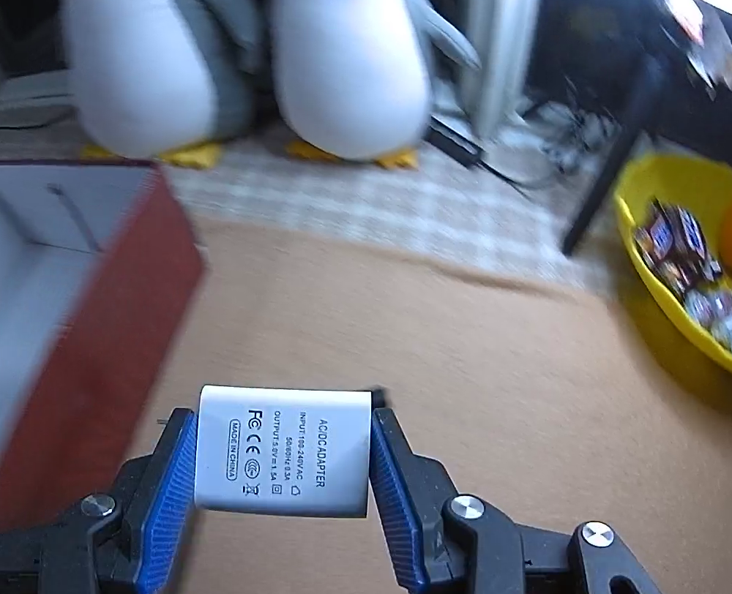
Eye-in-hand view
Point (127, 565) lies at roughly 5.8 cm from the camera.
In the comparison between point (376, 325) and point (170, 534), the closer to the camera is point (170, 534).
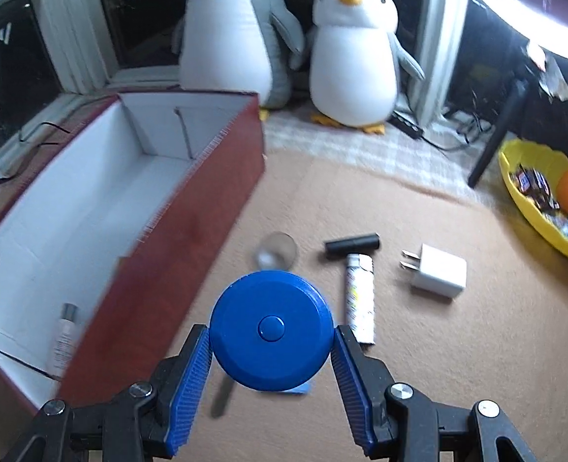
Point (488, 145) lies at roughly 31.5 cm from the camera.
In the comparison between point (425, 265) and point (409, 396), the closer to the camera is point (409, 396).
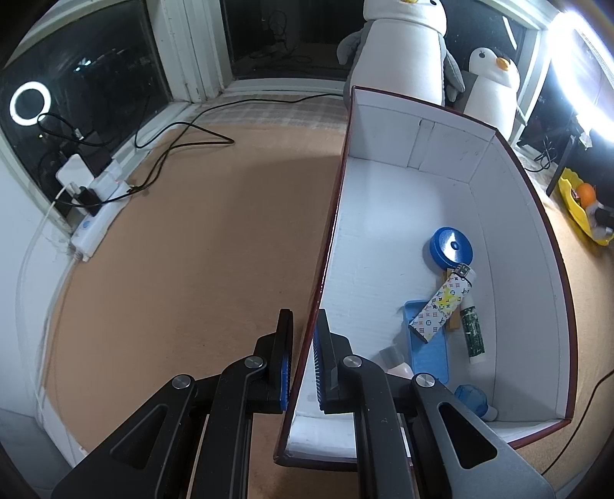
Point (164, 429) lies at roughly 4.4 cm from the camera.
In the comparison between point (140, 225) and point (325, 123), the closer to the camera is point (140, 225).
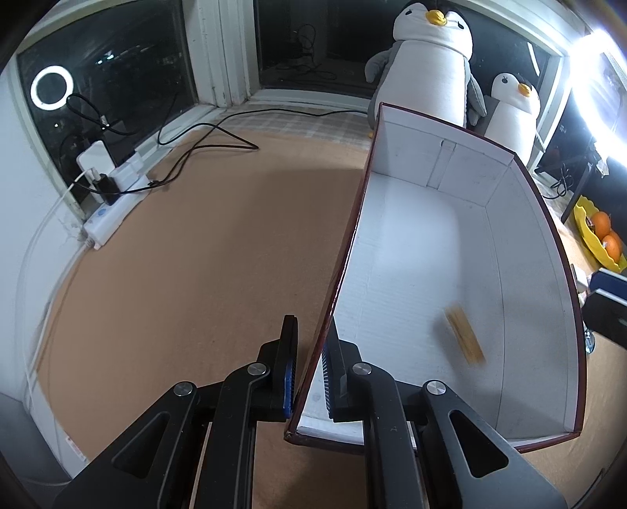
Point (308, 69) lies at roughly 42.1 cm from the camera.
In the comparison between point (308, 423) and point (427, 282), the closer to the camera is point (308, 423).
